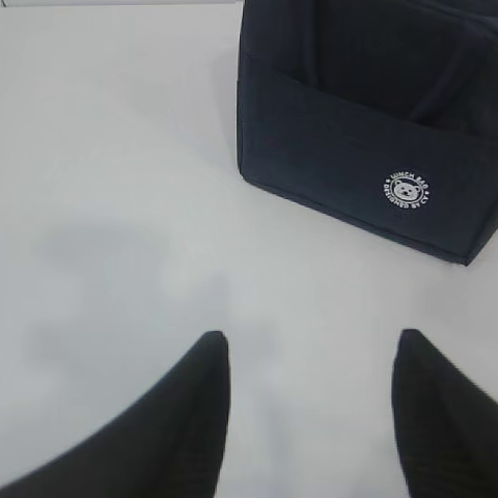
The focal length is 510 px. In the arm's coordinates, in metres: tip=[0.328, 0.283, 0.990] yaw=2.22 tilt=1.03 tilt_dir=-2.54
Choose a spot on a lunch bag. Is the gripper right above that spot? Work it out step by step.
Lunch bag: pixel (406, 115)
Spot straight below the gripper: below the picture
Offset right in the picture: about 0.074 m
Offset up in the picture: about 0.224 m
Picture right, in the arm's axes = (cos(yaw), sin(yaw)) = (cos(2.22), sin(2.22)) = (-0.605, 0.797)
Picture up, in the arm's axes = (-sin(yaw), cos(yaw)) = (-0.797, -0.605)
Move = offset right * picture right + offset up * picture up = 0.074 * (-0.605, 0.797) + 0.224 * (-0.797, -0.605) = (-0.223, -0.077) m
New position = tip + move = (0.328, 0.283) + (-0.223, -0.077) = (0.105, 0.206) m
Length of the move = sqrt((-0.223)^2 + (-0.077)^2) = 0.236 m
Lined up (within 0.02 m)? 0.236 >= 0.02, so no
